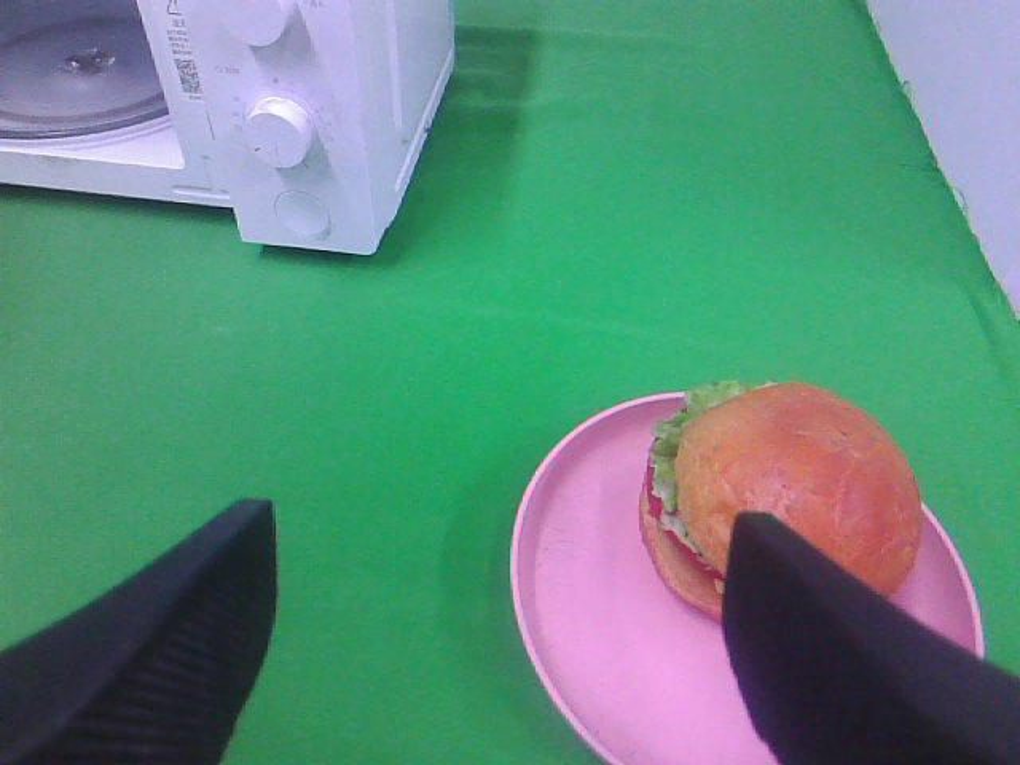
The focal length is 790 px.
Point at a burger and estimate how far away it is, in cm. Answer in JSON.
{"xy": [783, 491], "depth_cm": 30.6}
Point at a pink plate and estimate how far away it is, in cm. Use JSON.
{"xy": [590, 600], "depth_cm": 36.7}
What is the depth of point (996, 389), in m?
0.482
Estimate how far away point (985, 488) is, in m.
0.430
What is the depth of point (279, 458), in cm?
43.3
